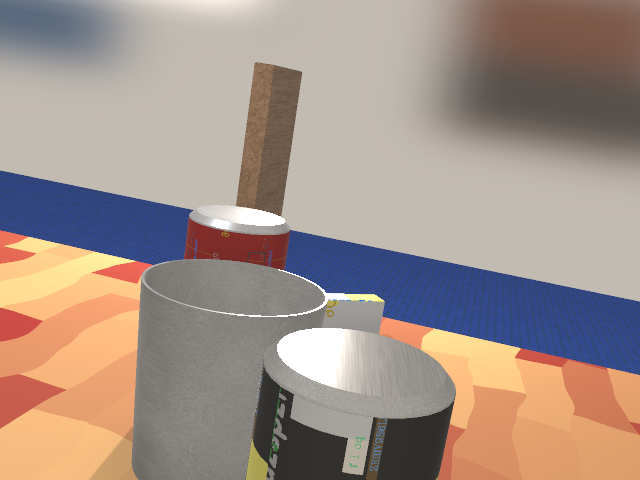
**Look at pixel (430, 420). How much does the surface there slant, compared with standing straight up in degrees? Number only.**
1

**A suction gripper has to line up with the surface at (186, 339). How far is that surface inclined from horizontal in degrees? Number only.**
87

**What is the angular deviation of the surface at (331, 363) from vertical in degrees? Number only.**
90

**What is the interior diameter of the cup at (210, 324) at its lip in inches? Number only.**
3.7

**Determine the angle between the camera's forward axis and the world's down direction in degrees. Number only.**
78

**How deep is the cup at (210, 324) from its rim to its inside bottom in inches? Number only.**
3.8

